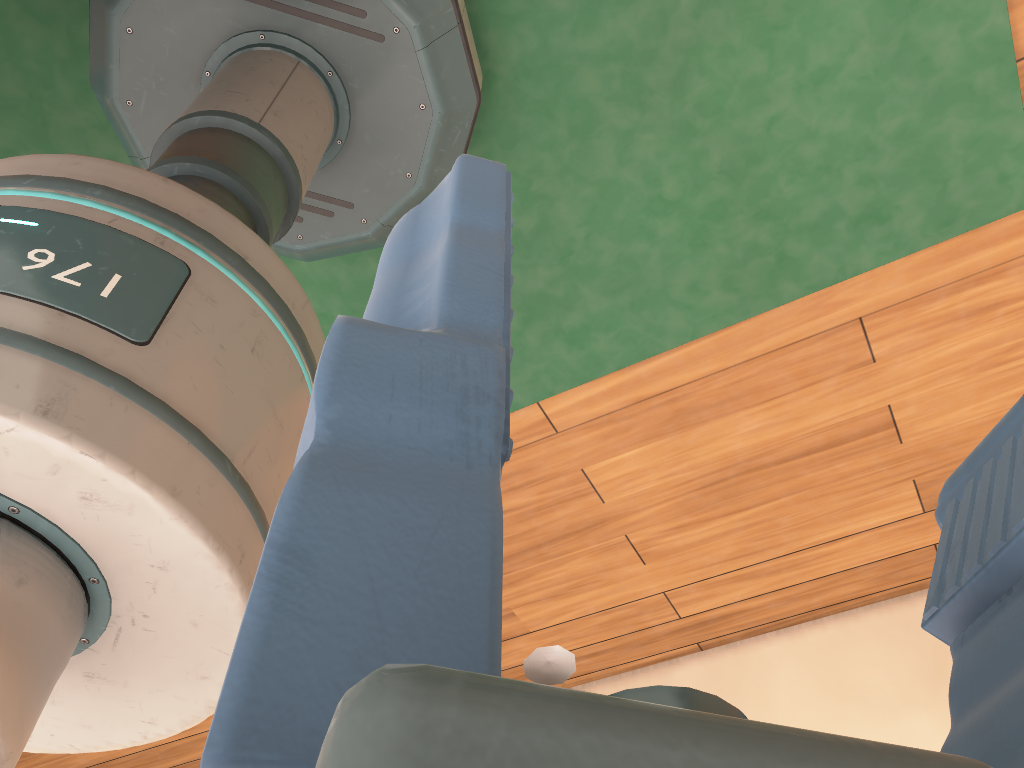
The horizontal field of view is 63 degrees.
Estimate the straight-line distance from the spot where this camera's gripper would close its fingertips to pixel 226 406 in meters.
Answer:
0.401

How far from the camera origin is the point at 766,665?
6.976ft

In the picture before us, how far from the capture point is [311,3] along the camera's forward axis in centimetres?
104.2

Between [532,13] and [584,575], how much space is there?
131.1 cm

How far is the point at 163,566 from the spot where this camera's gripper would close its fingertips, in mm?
389

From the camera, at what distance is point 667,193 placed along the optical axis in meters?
1.410

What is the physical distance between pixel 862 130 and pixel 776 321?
1.247ft

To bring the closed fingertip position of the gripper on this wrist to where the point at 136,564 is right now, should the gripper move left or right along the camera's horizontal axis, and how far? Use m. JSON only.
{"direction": "left", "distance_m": 0.204}

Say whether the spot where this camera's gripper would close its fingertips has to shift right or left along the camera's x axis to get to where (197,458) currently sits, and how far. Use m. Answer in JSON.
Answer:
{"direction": "left", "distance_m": 0.172}

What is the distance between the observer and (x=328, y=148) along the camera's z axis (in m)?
1.139

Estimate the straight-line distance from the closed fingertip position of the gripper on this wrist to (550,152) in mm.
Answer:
1271

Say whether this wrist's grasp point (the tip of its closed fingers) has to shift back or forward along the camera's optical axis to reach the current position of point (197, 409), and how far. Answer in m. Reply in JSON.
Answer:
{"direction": "forward", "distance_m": 0.338}

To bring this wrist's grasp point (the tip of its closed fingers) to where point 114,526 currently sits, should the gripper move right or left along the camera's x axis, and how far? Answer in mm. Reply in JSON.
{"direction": "left", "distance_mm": 207}

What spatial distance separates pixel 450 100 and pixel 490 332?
43.41 inches

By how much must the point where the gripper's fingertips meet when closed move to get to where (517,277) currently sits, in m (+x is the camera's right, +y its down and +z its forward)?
(0.014, -0.168, 1.367)

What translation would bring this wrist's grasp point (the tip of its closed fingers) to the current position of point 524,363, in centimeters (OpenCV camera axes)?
(2.8, -1.6, 148.9)

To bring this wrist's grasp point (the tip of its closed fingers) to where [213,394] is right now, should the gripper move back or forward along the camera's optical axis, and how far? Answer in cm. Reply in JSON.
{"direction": "forward", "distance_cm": 35.5}

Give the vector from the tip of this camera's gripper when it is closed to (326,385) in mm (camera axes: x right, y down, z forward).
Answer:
(-15, 24, -65)

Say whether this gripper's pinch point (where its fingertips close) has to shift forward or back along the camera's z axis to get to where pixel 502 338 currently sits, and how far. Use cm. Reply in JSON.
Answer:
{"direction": "back", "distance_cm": 4.7}

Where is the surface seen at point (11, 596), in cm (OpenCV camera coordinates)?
(-25.0, 10.6, 42.0)
